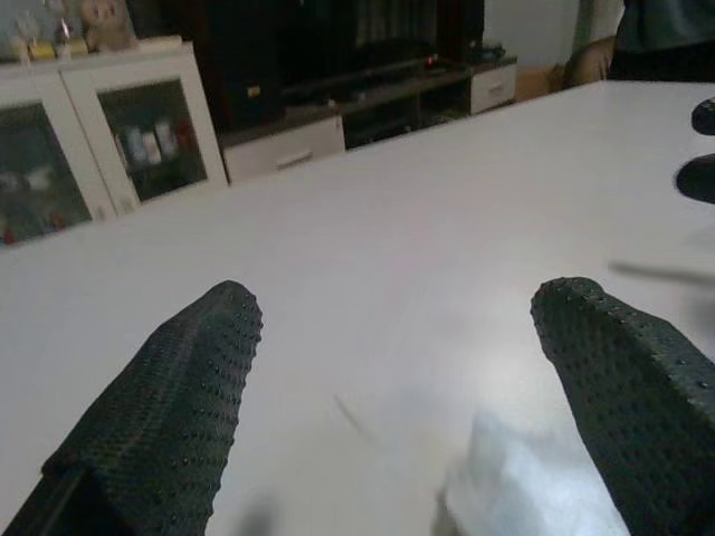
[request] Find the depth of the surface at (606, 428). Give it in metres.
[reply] 0.076 m
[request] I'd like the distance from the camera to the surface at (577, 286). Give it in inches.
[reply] 3.6 in
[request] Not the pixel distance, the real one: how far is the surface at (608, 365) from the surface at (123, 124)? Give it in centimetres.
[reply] 114.7 cm
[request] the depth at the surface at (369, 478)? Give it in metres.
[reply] 0.185 m
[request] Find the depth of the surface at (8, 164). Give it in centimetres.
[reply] 89.3 cm
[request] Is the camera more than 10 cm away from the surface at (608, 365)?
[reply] nope
